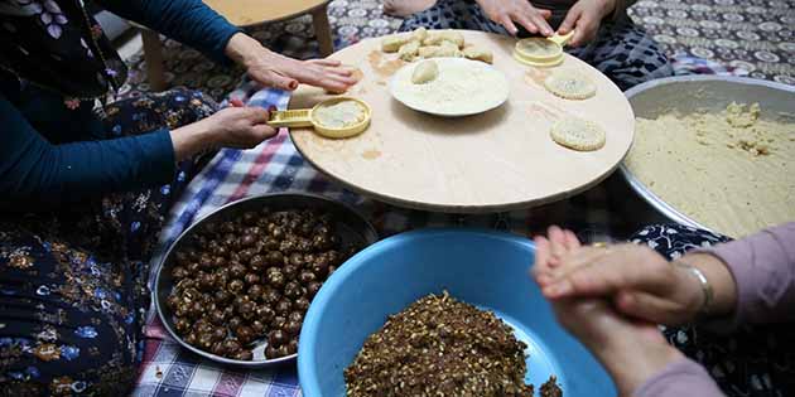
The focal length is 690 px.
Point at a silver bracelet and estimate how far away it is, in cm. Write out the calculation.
Position in the image: (702, 282)
Opposite edges: (679, 260), (711, 306)
Size in pixels = sqrt((711 - 679)^2 + (306 - 260)^2) = 56 px
Actual size: about 6.6 cm
Depth = focal length * actual size / size in pixels = 690 * 6.6 / 56 = 81.3 cm
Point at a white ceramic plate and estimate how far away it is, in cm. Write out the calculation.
Position in the image: (452, 102)
Opposite edges: (389, 90), (507, 87)
Size in pixels = sqrt((507 - 389)^2 + (90 - 87)^2) = 118 px
Actual size: about 21.2 cm
Depth = focal length * actual size / size in pixels = 690 * 21.2 / 118 = 124.0 cm
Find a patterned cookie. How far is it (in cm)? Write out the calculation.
Position in the image: (578, 134)
Opposite edges: (550, 130), (605, 139)
Size in pixels = sqrt((605 - 550)^2 + (139 - 130)^2) = 56 px
Actual size: about 9.3 cm
Depth = focal length * actual size / size in pixels = 690 * 9.3 / 56 = 114.6 cm
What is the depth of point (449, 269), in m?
1.185
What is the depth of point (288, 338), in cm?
114.0
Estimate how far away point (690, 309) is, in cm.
80.2
